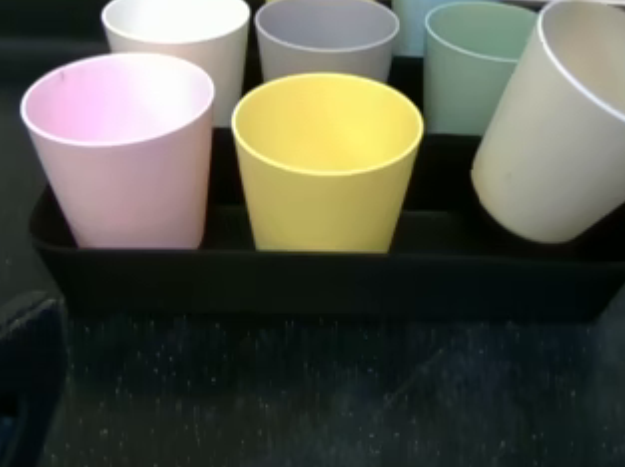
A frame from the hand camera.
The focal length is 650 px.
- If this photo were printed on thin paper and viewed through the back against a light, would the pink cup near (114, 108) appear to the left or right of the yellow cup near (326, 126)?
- Right.
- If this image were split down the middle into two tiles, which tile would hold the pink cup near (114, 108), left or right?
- Left.
